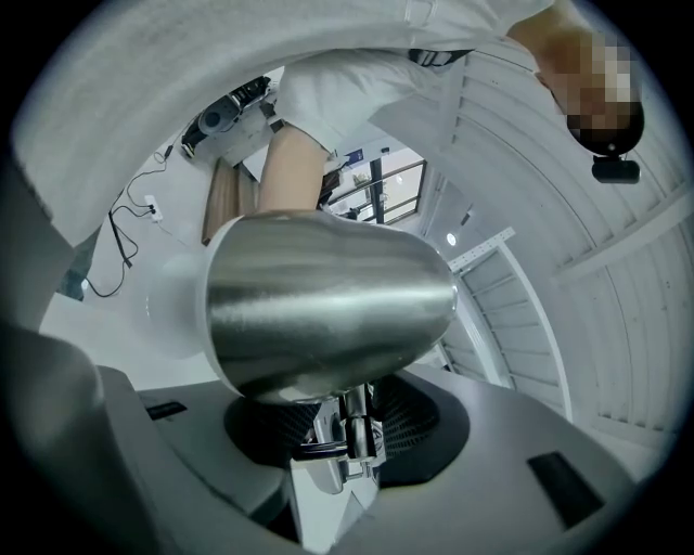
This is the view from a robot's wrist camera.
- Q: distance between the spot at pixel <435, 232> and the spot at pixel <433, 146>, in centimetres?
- Estimated: 563.0 cm.
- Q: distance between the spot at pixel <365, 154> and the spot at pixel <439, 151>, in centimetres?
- Estimated: 216.9 cm.
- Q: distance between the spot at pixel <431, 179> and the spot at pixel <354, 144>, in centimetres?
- Estimated: 331.7 cm.
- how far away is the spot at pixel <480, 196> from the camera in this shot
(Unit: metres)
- Approximately 1.326 m.
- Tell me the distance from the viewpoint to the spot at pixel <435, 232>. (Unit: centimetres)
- Roughly 643.2 cm from the viewpoint.
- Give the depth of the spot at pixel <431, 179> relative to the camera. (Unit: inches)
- Roughly 184.1 in.
